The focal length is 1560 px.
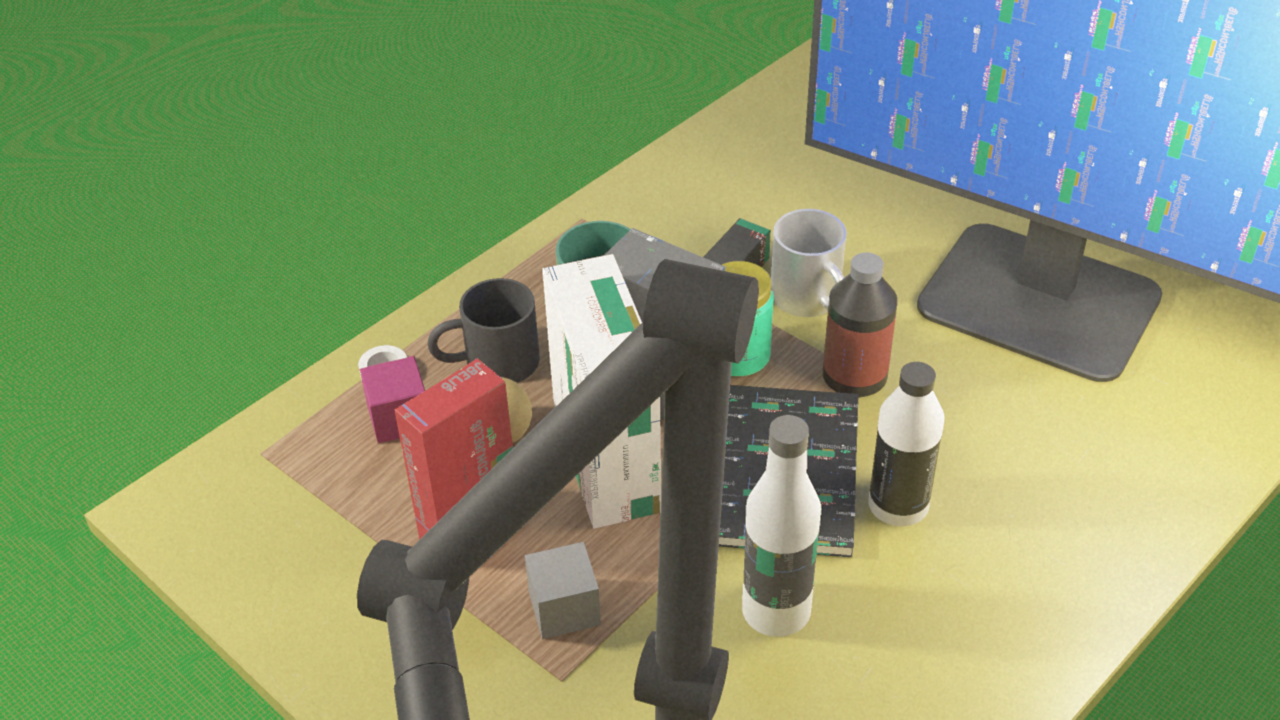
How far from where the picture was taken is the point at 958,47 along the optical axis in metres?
1.49

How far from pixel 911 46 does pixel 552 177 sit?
1.82 m

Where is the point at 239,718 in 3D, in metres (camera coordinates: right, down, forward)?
(-0.605, 0.542, 2.358)

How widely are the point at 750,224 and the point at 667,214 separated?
0.400 ft

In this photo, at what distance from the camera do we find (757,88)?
6.294 ft

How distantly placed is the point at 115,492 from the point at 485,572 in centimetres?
149.5

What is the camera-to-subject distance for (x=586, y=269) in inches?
54.74

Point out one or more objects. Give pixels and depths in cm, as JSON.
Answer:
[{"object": "bottle", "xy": [781, 536], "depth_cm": 124.8}, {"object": "monitor", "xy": [1066, 152], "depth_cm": 149.6}]

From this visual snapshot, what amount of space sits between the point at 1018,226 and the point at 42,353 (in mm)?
1960

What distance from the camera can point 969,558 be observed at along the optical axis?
140.0 centimetres

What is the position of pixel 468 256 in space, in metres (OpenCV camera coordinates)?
(-0.341, -0.206, 3.102)

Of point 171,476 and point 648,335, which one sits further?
point 171,476

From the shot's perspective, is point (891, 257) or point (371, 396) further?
point (891, 257)

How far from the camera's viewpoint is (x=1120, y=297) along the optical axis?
162.4 centimetres

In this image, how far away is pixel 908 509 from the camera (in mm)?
1411

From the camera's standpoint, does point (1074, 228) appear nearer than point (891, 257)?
Yes

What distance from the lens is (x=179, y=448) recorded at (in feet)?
9.03

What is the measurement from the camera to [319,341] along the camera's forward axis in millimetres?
2938
